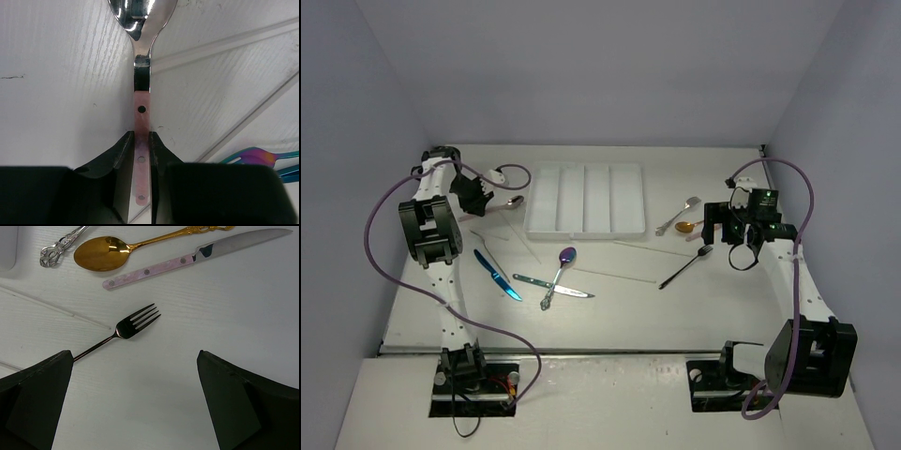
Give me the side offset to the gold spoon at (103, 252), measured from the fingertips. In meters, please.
Left: 0.036 metres.

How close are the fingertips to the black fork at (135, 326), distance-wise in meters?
0.110 metres.

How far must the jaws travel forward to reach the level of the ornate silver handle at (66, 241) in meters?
0.176 metres.

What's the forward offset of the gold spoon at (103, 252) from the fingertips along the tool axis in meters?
0.142 metres.

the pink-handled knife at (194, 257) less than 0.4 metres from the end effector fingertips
Yes.

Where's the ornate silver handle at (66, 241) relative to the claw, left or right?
Left.

